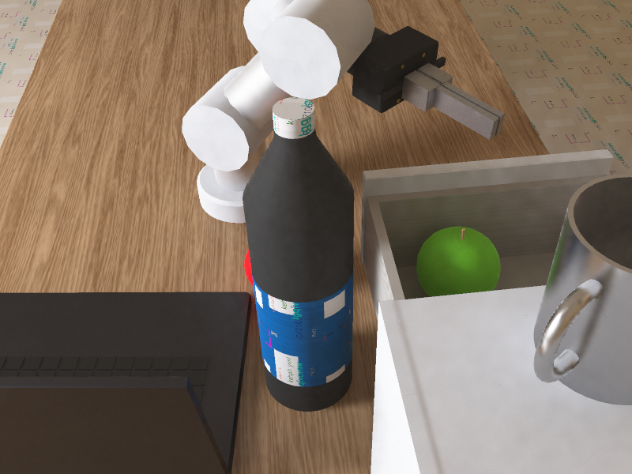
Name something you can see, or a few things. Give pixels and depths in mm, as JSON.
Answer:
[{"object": "bottle", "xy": [302, 262], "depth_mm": 540}]

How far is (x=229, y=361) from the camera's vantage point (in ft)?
2.320

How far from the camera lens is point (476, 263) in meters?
0.558

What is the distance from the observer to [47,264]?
838 mm

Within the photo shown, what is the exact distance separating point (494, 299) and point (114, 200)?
61.1cm

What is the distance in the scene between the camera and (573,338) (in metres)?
0.382

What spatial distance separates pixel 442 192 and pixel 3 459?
16.62 inches

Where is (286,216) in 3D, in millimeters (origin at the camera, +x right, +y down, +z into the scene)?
(-22, -15, 517)

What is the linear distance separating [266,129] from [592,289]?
0.544 meters

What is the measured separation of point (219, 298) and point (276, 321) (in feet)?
0.624

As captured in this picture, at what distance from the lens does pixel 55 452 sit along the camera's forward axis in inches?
21.79

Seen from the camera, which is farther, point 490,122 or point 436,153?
point 436,153

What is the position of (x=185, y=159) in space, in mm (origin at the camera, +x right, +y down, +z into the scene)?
(-185, -109, 988)

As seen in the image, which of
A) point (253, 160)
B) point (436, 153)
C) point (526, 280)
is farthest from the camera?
point (436, 153)

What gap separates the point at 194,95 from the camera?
111.9cm

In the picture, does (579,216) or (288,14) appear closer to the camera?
(579,216)

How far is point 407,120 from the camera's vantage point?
1047 millimetres

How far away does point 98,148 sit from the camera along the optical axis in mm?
1016
